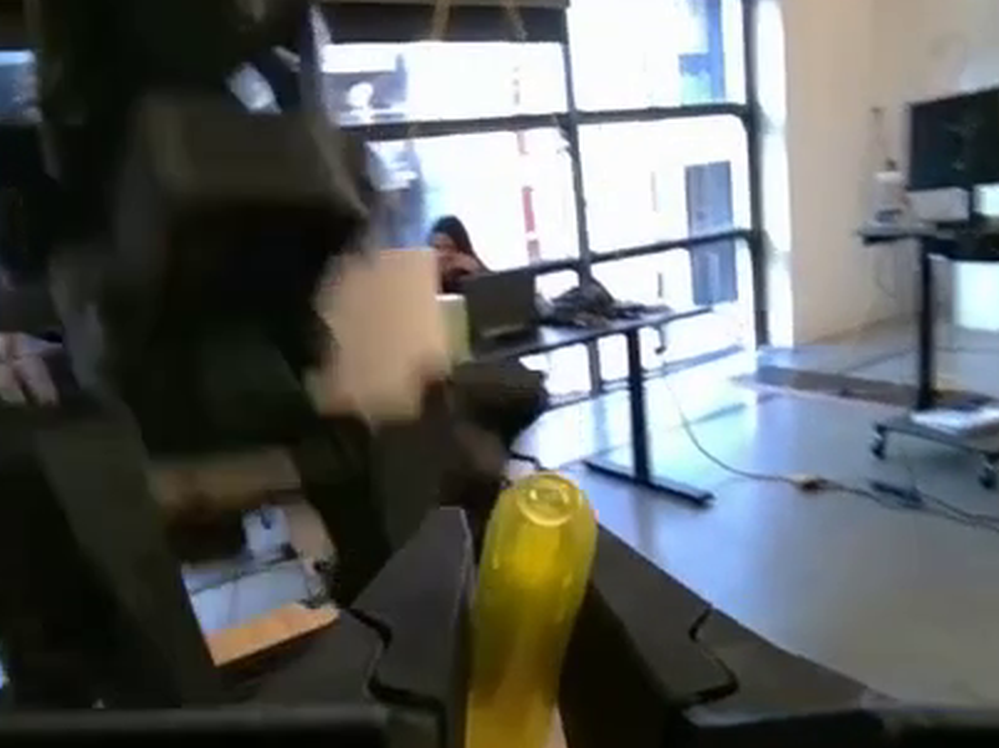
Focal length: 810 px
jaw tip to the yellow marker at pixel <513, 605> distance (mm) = 25
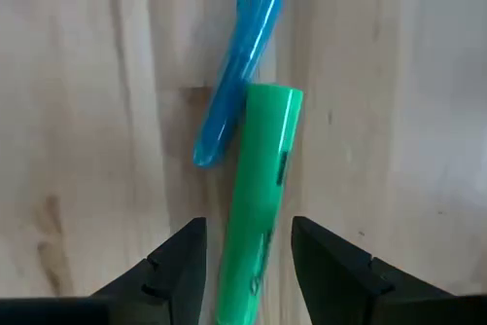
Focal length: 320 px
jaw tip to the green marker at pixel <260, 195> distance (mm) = 12
